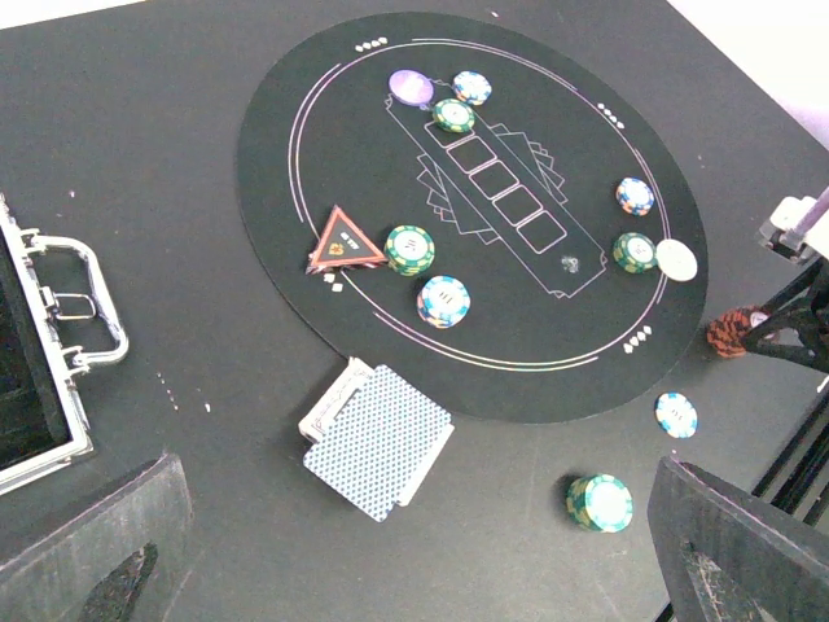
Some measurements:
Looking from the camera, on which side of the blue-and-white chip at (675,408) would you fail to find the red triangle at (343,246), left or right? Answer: right
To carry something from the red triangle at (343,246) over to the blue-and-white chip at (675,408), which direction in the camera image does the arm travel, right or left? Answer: right
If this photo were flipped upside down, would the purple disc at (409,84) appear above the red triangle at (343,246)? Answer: no
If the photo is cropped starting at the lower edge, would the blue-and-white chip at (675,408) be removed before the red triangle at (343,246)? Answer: yes
